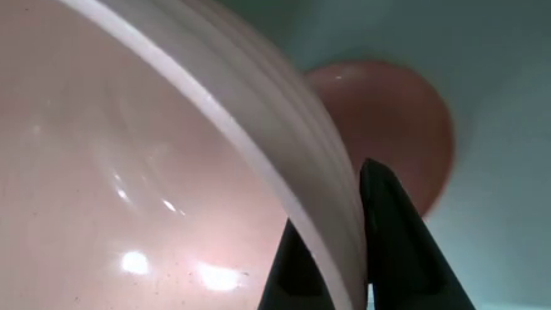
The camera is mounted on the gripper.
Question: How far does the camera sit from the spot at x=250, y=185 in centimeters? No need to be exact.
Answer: 14 cm

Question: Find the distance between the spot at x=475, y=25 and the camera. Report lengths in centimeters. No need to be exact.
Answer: 26 cm

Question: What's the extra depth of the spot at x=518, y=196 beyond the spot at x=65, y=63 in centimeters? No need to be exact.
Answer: 7 cm

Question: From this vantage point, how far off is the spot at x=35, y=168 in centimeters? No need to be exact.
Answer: 15 cm

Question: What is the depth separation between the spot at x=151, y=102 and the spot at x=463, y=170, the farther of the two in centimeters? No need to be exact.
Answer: 8 cm

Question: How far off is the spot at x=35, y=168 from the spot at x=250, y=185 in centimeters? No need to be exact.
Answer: 7 cm

